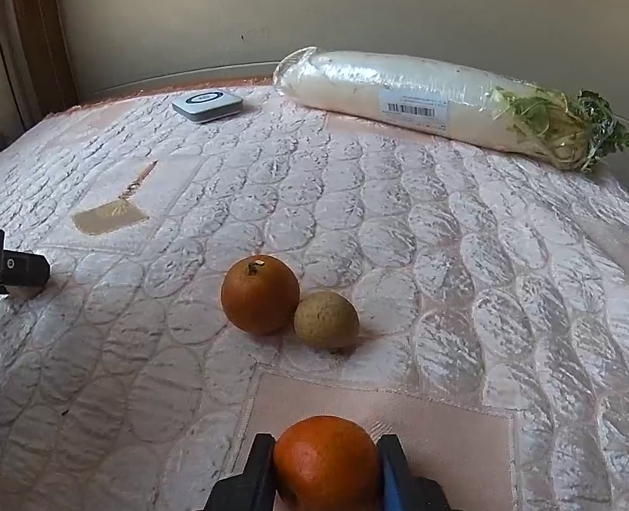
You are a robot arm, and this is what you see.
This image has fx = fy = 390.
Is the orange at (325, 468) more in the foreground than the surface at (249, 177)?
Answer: Yep.
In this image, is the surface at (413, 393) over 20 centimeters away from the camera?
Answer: Nope.
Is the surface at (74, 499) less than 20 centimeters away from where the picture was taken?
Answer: Yep.
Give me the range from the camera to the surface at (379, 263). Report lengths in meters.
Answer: Maybe 0.199 meters.
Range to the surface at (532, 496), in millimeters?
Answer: I'd say 100 millimeters.
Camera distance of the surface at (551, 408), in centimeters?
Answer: That's 12.7 centimeters.
